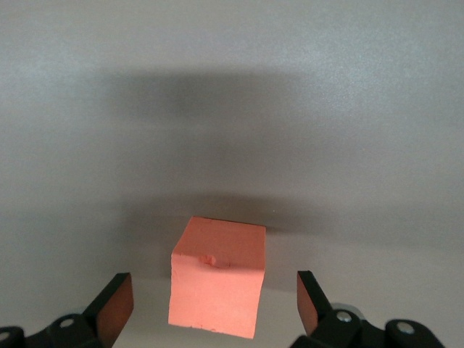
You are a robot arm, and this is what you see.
Query: how far ahead along the gripper direction is the orange block located at (218, 260)
Roughly is fine. Reply in plain English.
Result: Around 22 mm forward.
Query: L/R offset to the orange block located at (218, 260) from the tips? Roughly is fine. Reply in plain English.
Result: My estimate is 1 mm to the right.
